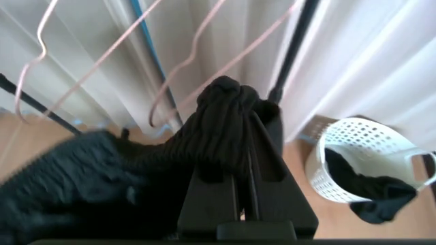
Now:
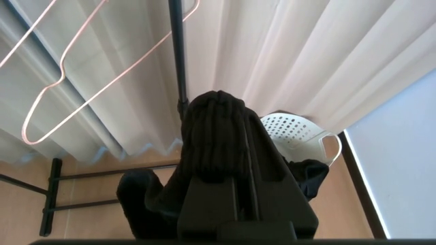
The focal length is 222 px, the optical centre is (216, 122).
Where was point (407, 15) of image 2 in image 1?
out of view
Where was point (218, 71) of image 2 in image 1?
[305, 63]
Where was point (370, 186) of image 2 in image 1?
out of view
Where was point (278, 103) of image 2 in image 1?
[362, 108]
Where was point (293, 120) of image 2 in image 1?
[374, 128]
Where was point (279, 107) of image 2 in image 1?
[361, 112]
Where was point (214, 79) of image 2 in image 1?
[297, 72]
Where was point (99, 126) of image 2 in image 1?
[170, 104]
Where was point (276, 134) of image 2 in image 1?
[348, 141]
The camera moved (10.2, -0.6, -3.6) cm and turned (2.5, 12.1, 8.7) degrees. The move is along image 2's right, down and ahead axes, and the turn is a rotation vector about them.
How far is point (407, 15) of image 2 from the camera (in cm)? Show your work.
Same point in image 1: out of view, so can't triangulate
Estimated depth ≈ 63.4 cm
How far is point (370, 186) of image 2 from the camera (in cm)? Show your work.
Same point in image 1: out of view, so can't triangulate
Estimated depth ≈ 128.7 cm
